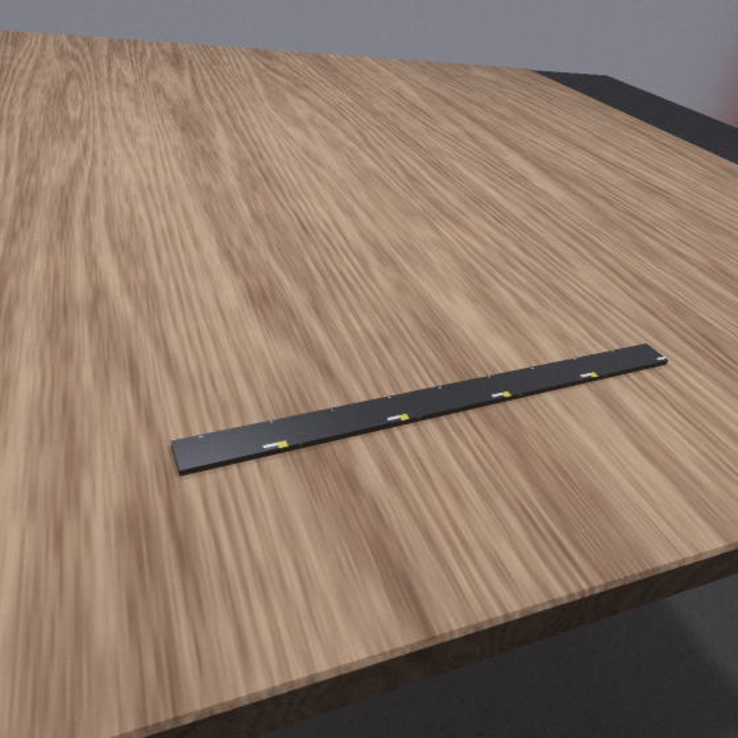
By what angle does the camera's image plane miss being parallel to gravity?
approx. 37°
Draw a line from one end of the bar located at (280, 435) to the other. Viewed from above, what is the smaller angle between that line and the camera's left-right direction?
approx. 25°
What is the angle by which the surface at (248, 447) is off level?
approx. 1°
